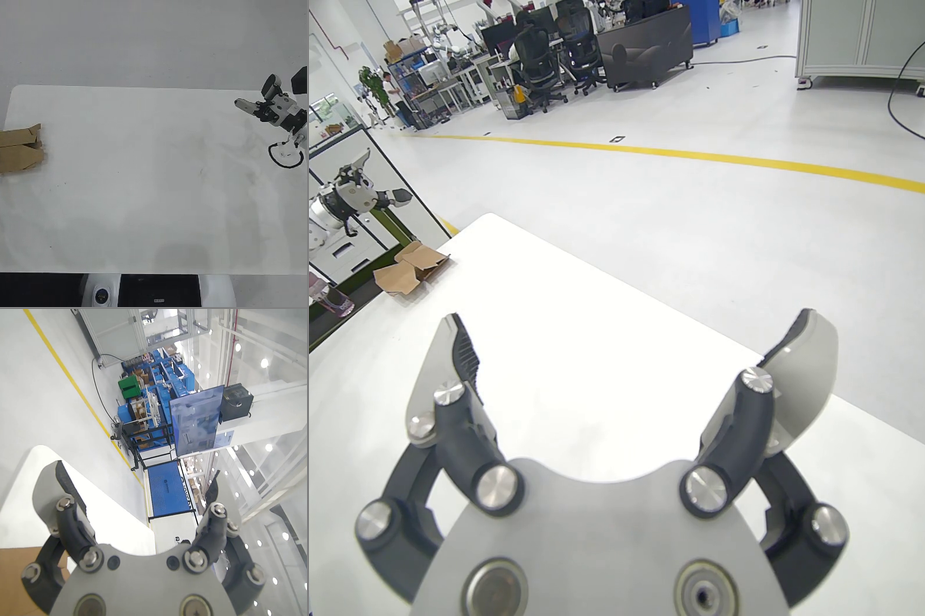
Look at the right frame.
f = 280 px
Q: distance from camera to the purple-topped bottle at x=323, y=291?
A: Roughly 81 centimeters
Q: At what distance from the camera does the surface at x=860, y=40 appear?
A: Roughly 170 centimeters
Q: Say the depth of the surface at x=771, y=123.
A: Roughly 191 centimeters
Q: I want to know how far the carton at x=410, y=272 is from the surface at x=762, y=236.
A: Roughly 134 centimeters
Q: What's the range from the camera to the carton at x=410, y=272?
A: Roughly 59 centimeters
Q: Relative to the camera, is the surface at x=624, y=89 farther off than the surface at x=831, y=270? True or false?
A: True
